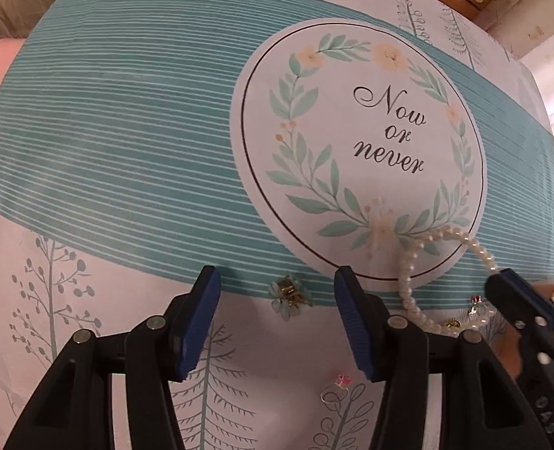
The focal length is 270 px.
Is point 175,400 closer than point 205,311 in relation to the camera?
No

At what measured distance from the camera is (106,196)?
0.125m

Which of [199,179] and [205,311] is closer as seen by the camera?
[205,311]

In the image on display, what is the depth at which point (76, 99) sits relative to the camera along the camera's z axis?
0.407ft

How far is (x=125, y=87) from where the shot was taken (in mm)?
131

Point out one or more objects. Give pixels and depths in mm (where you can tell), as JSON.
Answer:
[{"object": "clear-stone ring", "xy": [478, 309]}, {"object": "pink stone", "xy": [338, 387], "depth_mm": 134}, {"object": "printed tablecloth", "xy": [133, 142], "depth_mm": 130}]

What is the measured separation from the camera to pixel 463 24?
199 millimetres

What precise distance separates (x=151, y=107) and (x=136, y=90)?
19 mm

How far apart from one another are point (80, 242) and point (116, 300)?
0.127 feet

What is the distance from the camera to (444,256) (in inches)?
6.03

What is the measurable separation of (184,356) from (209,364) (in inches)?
2.67

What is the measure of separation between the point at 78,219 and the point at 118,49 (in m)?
0.121

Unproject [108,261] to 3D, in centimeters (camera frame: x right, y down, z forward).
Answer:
(-9.0, 2.2, 12.2)

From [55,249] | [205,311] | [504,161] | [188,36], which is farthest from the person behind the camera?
[504,161]

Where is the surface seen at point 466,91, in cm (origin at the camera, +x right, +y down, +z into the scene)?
(17.8, -11.9, 17.7)

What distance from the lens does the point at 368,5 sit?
0.170m

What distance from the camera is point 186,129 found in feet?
0.443

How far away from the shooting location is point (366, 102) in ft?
0.509
